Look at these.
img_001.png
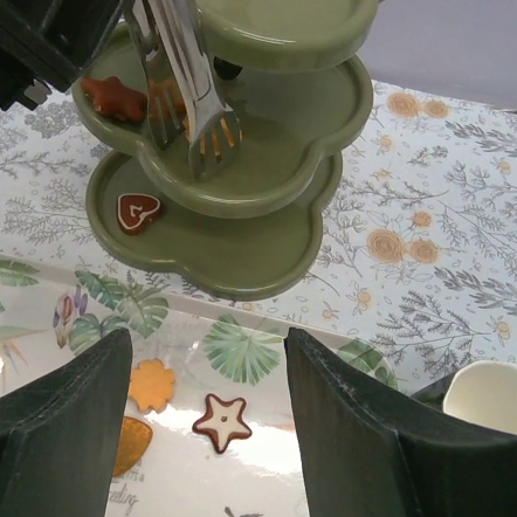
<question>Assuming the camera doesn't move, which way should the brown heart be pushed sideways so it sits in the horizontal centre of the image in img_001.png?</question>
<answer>right</answer>
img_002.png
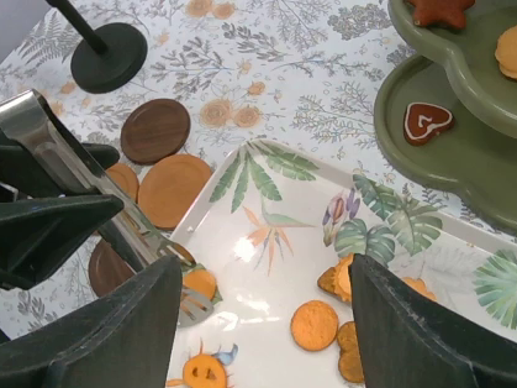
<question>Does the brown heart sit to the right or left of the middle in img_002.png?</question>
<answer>right</answer>
